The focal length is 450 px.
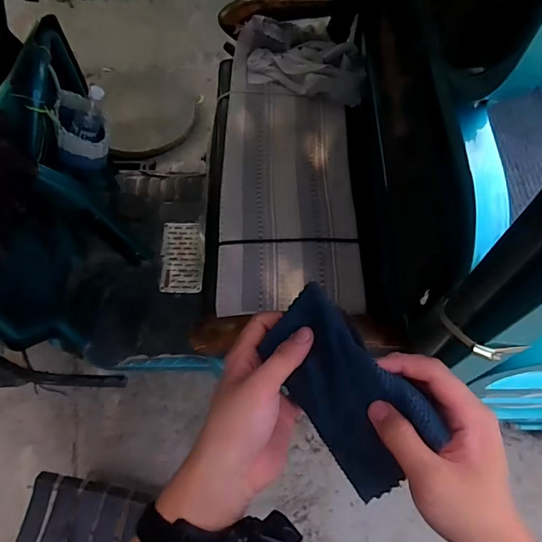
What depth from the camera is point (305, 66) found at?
39.97 inches

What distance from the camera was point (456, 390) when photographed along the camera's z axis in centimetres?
29.1

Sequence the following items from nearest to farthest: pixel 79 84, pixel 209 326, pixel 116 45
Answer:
pixel 209 326 < pixel 79 84 < pixel 116 45

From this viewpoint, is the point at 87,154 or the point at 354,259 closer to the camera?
the point at 354,259

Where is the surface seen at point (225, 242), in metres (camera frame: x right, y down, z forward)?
(-0.088, -0.056, 0.863)

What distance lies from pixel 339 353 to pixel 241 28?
93.2cm

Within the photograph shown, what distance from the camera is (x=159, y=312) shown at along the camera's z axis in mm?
1190

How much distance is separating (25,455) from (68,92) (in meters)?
0.97

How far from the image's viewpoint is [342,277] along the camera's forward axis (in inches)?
32.30

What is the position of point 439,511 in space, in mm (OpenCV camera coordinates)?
(103, 147, 272)

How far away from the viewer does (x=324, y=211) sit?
0.89 m

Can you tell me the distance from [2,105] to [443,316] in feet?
2.77

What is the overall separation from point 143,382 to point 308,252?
831 mm

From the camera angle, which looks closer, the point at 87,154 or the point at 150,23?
the point at 87,154

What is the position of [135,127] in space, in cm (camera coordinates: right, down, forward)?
(-54.1, -57.1, 178.3)

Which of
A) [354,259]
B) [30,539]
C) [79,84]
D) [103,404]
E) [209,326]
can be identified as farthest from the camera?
[103,404]

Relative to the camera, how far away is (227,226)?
884 mm

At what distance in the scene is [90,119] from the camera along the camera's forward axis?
3.432ft

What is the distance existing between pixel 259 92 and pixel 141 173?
0.53 m

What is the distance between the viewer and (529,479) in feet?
4.21

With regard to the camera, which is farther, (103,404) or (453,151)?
(103,404)

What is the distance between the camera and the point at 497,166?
0.48 meters

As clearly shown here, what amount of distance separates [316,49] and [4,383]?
108.0 centimetres
